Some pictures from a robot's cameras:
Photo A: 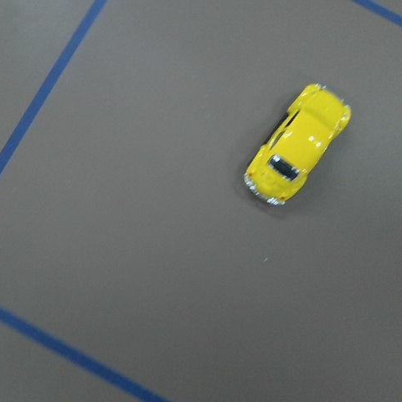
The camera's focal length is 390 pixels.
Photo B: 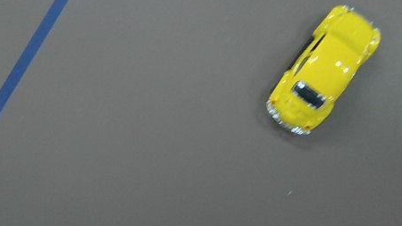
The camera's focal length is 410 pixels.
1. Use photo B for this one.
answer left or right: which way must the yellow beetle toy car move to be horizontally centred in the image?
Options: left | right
left
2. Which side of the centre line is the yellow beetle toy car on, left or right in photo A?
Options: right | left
right
